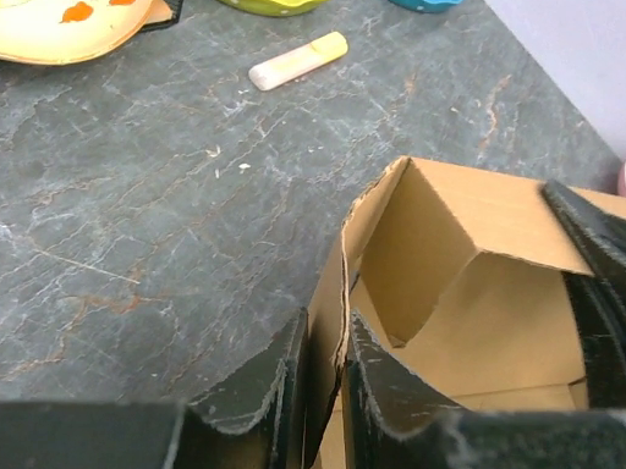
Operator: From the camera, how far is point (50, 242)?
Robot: Approximately 28.3 centimetres.
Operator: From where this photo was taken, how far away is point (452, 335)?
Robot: I'd estimate 26.5 centimetres.
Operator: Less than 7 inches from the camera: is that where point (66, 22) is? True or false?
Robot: False.
